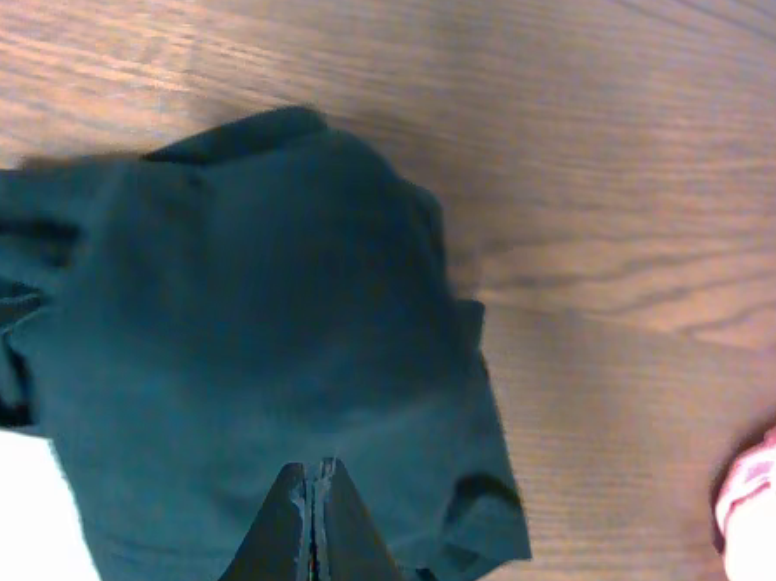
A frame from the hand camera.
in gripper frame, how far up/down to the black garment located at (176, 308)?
Go 0.020 meters down.
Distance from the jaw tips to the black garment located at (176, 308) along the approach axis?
About 0.119 meters.
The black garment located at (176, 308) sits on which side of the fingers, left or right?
For the black garment located at (176, 308), it's left.
